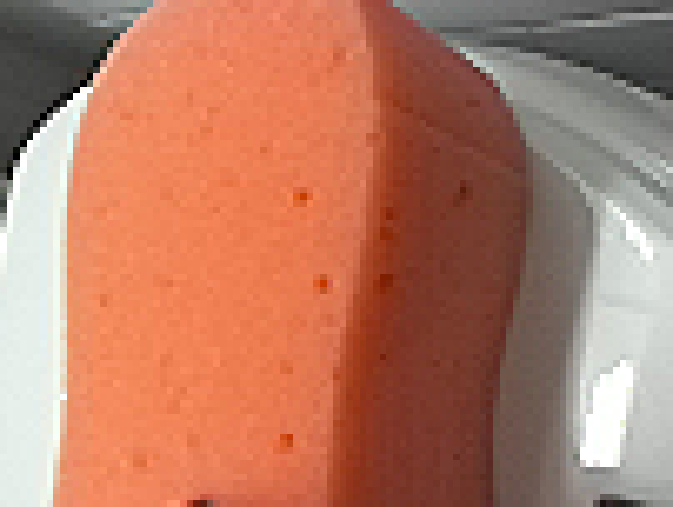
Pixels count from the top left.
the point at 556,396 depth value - 0.136 meters
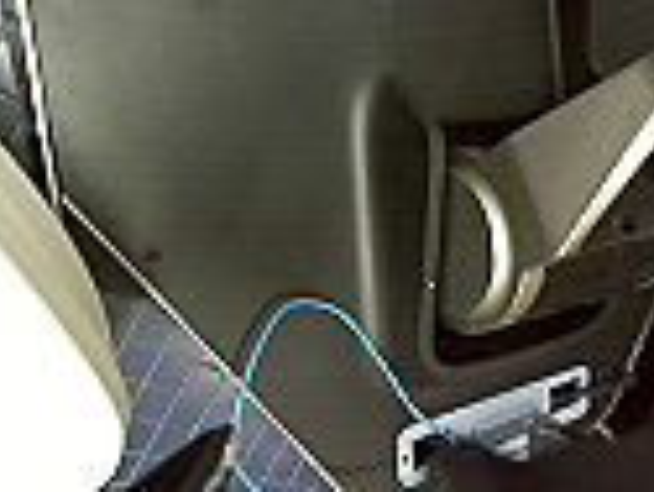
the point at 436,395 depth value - 0.384 meters
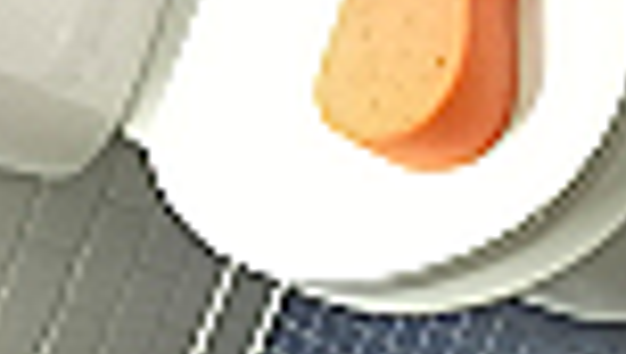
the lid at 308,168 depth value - 0.572 meters
